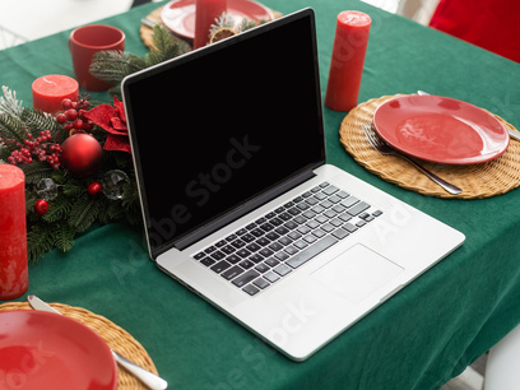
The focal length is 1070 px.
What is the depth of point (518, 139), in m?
1.647
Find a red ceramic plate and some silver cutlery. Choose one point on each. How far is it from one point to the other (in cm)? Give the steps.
Red ceramic plate: at (441, 129), depth ≈ 164.2 cm
Silver cutlery: at (117, 357), depth ≈ 120.7 cm
Offset across the image ≈ 54.8 cm
Depth offset = 164.2 - 120.7 = 43.5 cm
Total distance = √(offset across the image² + depth offset²) = √(54.8² + 43.5²) = 70.0 cm
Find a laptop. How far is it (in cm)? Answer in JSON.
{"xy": [267, 191], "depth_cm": 146.2}
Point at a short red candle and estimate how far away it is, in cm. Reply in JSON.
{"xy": [3, 231], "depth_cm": 122.8}
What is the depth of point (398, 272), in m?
1.361
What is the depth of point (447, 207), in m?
1.495
